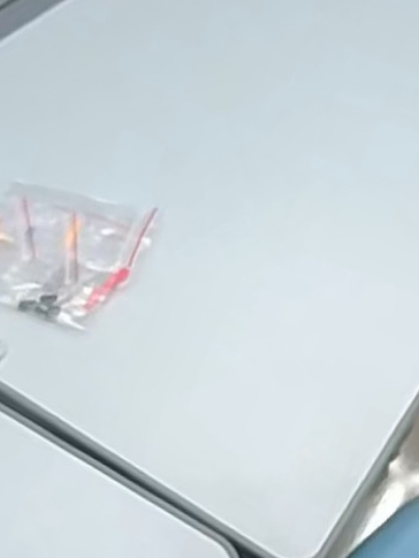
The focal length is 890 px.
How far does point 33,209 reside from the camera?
621 mm

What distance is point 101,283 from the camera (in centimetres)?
58.6

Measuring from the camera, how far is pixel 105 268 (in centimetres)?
59.1

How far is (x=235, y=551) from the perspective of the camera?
47.6 cm

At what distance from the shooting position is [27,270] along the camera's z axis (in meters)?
0.585

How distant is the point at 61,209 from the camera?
621mm

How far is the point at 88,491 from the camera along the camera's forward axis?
1.645 ft

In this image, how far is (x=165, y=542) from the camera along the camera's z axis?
1.575ft

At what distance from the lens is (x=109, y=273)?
0.591 meters
